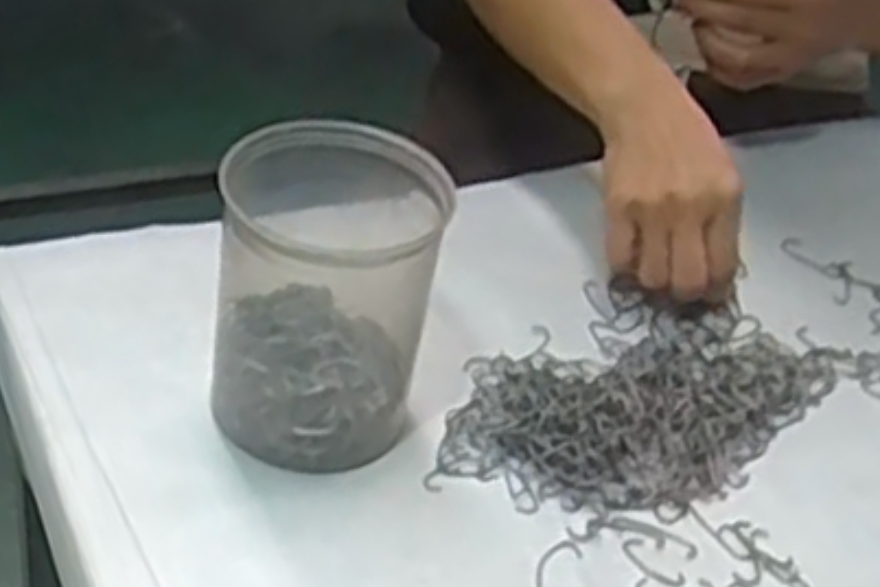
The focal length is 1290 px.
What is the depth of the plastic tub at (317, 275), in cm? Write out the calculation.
Edge pixels: (331, 120), (331, 474)
Actual span ≈ 16.8 cm
Apparent span = 474 - 120 = 354 px
Distance from the camera = focal length · actual span / apparent span = 1290 · 16.8 / 354 = 61.2 cm
